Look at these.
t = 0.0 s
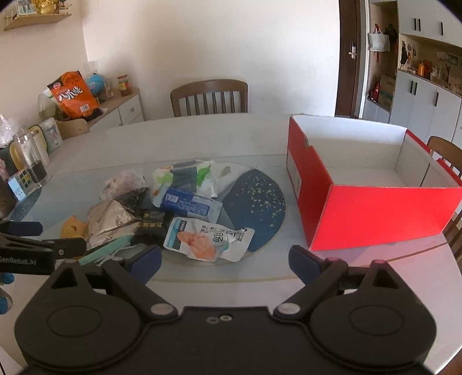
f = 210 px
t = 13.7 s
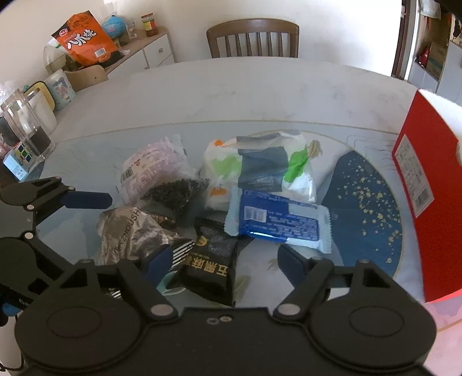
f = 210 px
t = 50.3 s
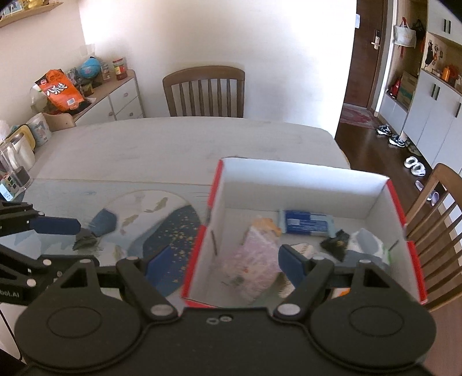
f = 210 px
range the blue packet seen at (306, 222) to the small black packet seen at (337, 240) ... 0.062 metres.
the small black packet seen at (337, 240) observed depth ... 0.300 metres.
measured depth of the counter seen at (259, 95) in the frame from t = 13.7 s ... 0.342 metres.
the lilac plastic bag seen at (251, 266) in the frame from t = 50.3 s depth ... 0.238 metres.
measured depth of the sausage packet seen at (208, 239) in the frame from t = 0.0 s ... 0.269 metres.
